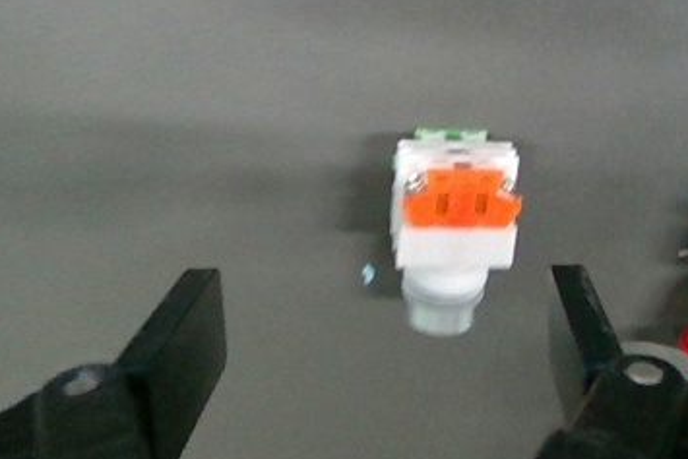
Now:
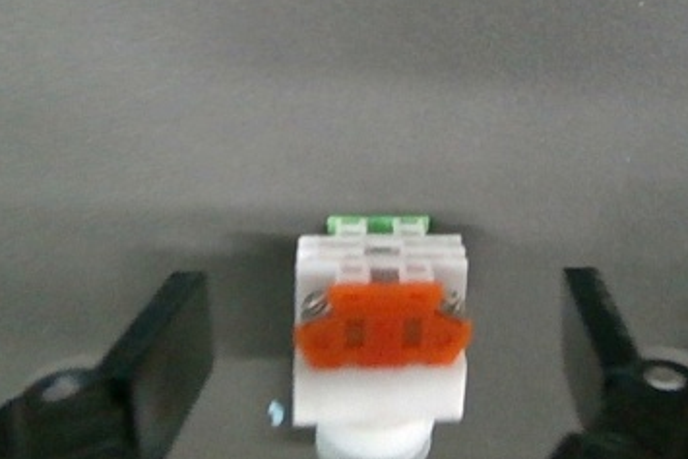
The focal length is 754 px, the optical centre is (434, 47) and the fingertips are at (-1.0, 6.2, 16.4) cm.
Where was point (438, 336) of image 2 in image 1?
[498, 207]
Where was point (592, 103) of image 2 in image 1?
[604, 52]
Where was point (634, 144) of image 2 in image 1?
[634, 83]
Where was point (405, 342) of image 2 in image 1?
[476, 211]
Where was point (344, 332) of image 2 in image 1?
[434, 202]
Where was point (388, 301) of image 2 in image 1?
[466, 181]
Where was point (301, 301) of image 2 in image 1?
[403, 181]
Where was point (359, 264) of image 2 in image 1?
[443, 158]
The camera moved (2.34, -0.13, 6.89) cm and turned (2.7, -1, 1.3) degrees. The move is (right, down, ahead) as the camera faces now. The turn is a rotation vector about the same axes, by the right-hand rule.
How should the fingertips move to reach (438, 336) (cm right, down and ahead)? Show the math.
Same point in image 1: (498, 207)
Lens distortion: small
Without the rotation = (498, 207) rotated by (-2.7, 1, -1.3) degrees = (516, 243)
Disparity in y = 243 - 336 = -93 px
Pixels from centre = 243 - 47 = 196 px
Depth = (focal length * move down - pixels from centre * move ahead) / disparity = (754 * (-0.13) - 196 * 6.89) / (-93) = (-98.02 - 1350.44) / (-93) = -1448.46 / (-93) = 15.6 cm
Right of the camera = (x - centre x) * depth / focal length = (438 - 434) * 15.6 / 754 = 0.1 cm
Down from the camera = (y - centre y) * depth / focal length = (336 - 47) * 15.6 / 754 = 6.0 cm
Offset = (right, down, depth) - fingertips = (0.1, 6.0, 15.6) - (-1.0, 6.2, 16.4) = (1.1, -0.2, -0.8) cm
Between the fingers? yes
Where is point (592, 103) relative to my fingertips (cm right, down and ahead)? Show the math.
Same point in image 1: (604, 52)
Lens distortion: small
Without the rotation = (604, 52) rotated by (-2.7, 1, -1.3) degrees = (619, 84)
Disparity in x = 619 - 592 = 27 px
Pixels from centre = 619 - 434 = 185 px
Depth = (focal length * move right - pixels from centre * move ahead) / disparity = (754 * 2.34 - 185 * 6.89) / 27 = (1764.36 - 1274.65) / 27 = 489.71 / 27 = 18.1 cm
Right of the camera = (x - centre x) * depth / focal length = (592 - 434) * 18.1 / 754 = 3.8 cm
Down from the camera = (y - centre y) * depth / focal length = (103 - 47) * 18.1 / 754 = 1.3 cm
Offset = (right, down, depth) - fingertips = (3.8, 1.3, 18.1) - (-1.0, 6.2, 16.4) = (4.8, -4.9, 1.7) cm
Between the fingers? no
